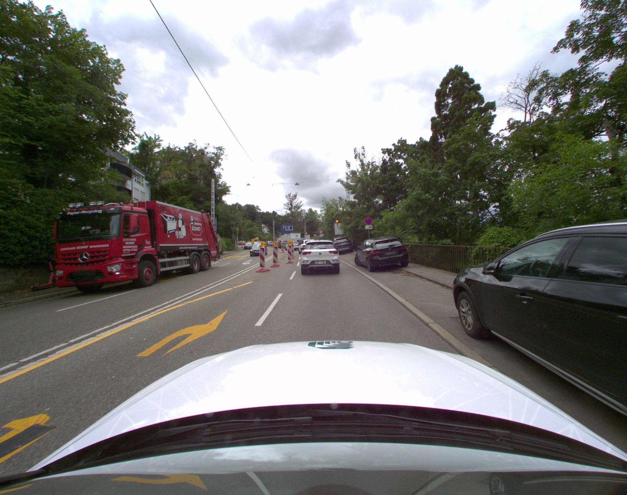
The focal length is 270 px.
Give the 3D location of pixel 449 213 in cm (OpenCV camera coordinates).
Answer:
(739, -184, 1450)

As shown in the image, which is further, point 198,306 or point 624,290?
point 198,306

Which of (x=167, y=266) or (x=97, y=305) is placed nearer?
(x=97, y=305)

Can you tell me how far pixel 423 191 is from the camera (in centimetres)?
1528

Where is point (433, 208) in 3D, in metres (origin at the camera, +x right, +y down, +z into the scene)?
(6.96, -2.22, 15.42)

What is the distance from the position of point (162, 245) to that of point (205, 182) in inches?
1680

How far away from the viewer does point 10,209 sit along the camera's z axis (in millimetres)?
10442

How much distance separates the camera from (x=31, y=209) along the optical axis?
10.9 meters

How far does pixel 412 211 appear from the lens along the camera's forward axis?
15.9 metres

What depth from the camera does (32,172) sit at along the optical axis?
11.3 meters

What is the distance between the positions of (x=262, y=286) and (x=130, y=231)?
221 inches

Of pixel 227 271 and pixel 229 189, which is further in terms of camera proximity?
pixel 229 189

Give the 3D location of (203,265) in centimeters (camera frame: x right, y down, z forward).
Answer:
(-638, 101, 1652)

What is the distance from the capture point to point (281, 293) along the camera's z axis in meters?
8.18

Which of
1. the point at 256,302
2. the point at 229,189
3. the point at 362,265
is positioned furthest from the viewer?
the point at 229,189

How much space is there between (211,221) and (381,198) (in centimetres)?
1637

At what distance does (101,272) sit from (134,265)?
108 centimetres

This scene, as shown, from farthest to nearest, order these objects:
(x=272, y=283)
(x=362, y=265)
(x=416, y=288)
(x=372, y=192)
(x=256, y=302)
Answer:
(x=372, y=192) → (x=362, y=265) → (x=272, y=283) → (x=416, y=288) → (x=256, y=302)

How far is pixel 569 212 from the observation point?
7281 mm

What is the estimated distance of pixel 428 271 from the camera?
990 cm

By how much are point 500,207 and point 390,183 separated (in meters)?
17.1

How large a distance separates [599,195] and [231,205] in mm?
52618

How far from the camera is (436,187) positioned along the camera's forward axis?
15.6 meters
